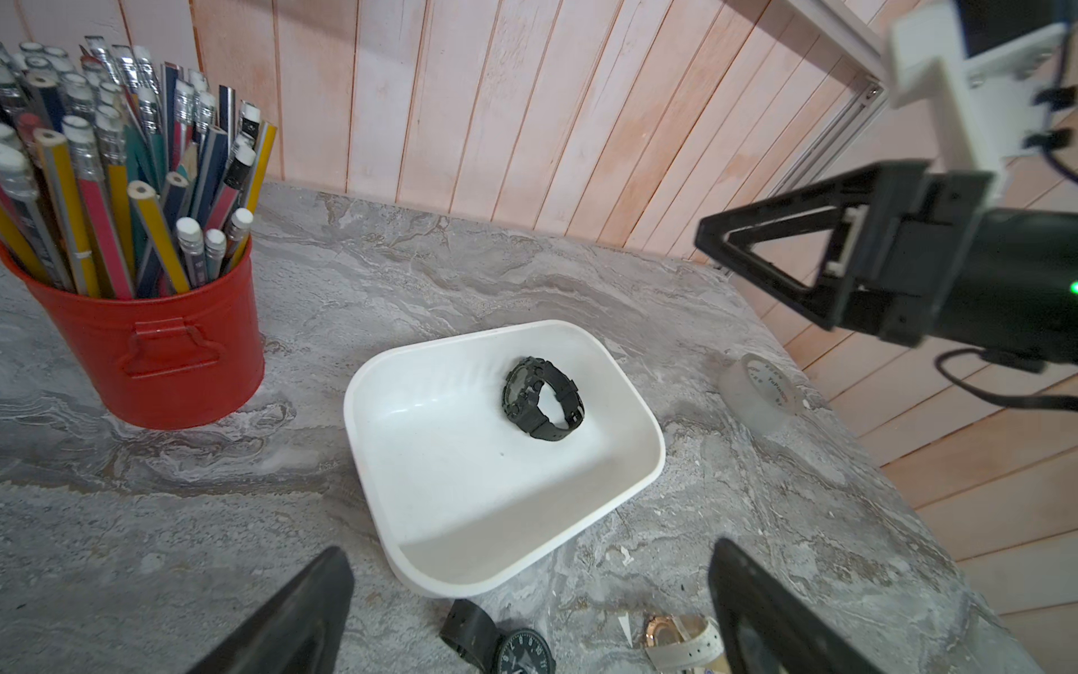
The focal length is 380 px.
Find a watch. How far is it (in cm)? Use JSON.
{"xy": [533, 373], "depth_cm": 32.8}
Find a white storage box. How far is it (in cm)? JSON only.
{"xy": [480, 495], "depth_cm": 29.7}
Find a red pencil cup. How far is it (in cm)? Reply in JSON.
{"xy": [170, 354], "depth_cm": 20.5}
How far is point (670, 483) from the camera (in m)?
0.38
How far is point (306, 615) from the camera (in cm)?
7.5
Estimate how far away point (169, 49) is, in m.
0.34
